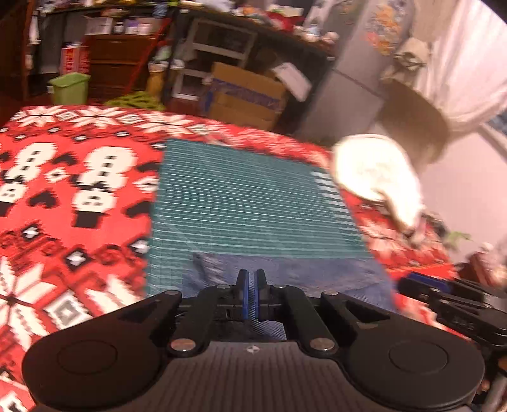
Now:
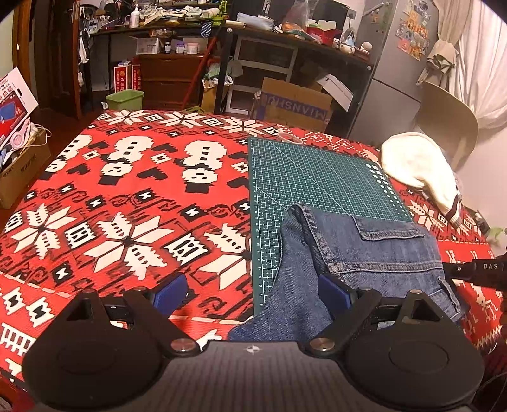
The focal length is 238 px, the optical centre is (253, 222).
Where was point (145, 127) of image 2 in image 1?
[54, 130]
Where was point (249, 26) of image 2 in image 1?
[206, 7]
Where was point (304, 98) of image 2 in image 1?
[256, 86]
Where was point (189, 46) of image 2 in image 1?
[141, 27]
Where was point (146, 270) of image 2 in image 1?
[30, 339]
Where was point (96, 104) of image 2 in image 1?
[43, 87]
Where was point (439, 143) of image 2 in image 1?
[403, 144]
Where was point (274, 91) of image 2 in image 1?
[225, 77]
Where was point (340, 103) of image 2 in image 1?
[294, 93]
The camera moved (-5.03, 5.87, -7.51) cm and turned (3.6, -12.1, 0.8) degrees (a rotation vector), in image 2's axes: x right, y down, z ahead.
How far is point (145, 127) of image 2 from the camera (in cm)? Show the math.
Same point in image 1: (54, 130)
Lens distortion: too large to triangulate
Depth ≈ 40.2 cm
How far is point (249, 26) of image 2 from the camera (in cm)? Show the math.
Same point in image 1: (206, 7)
Lens distortion: too large to triangulate
Depth ≈ 104.4 cm
